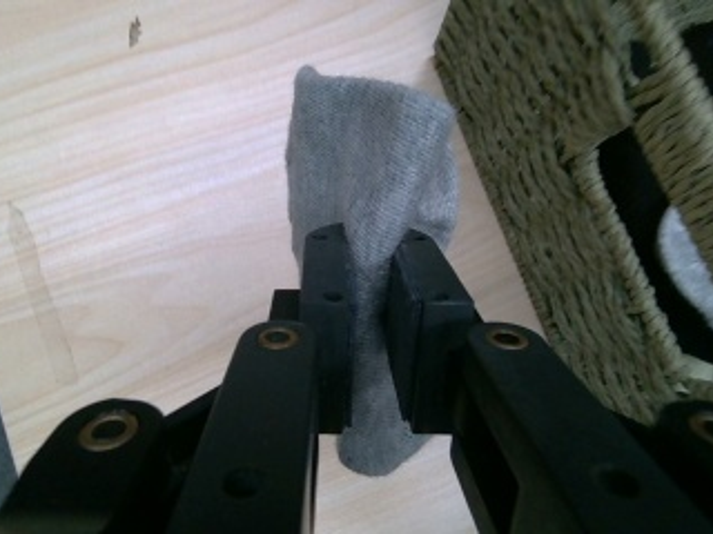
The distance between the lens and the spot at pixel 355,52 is 24 centimeters.
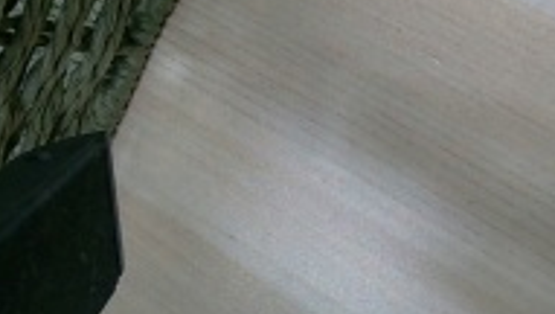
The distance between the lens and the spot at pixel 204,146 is 14 centimeters.
